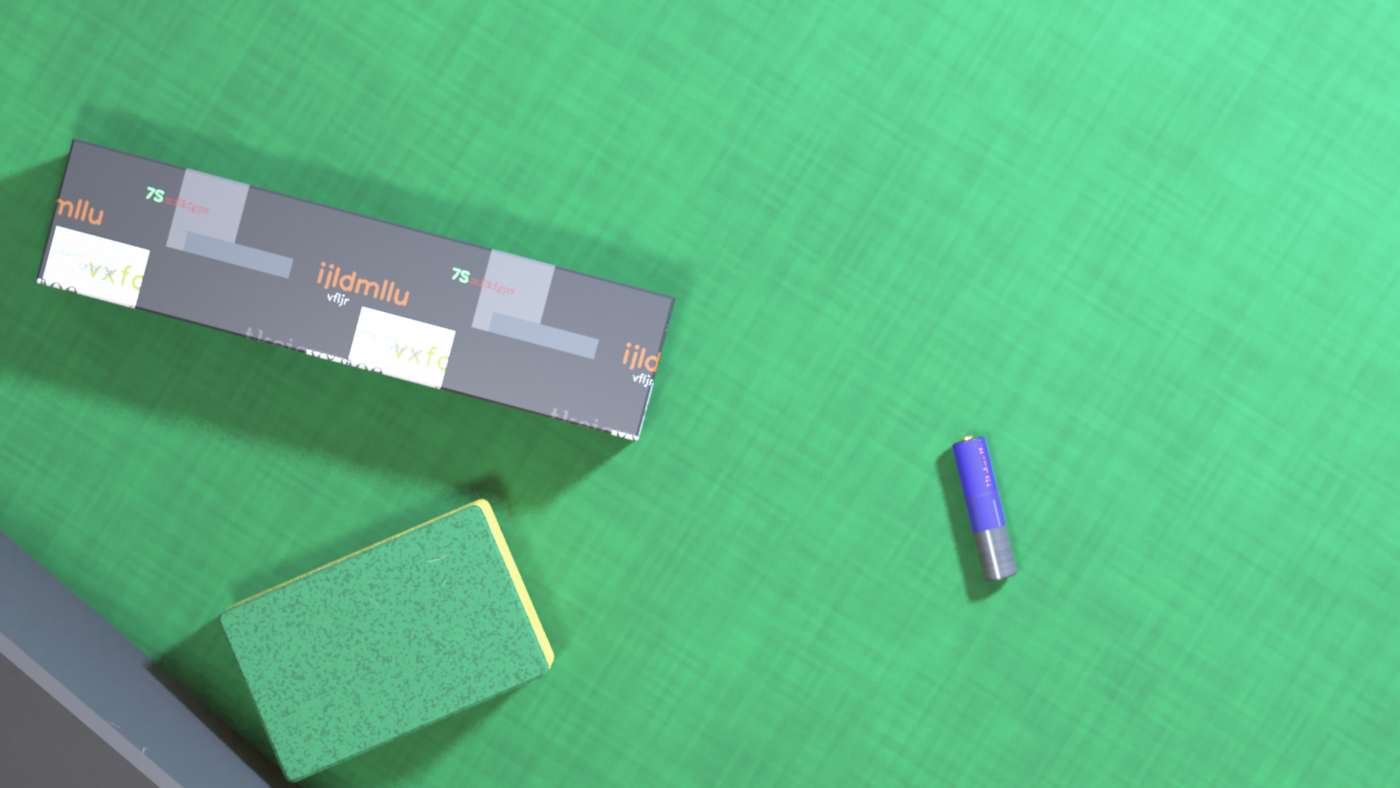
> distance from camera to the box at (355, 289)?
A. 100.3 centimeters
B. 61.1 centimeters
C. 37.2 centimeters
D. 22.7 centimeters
A.
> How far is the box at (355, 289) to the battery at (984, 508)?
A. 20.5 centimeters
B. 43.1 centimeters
A.
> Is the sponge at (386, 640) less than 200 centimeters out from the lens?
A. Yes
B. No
A.
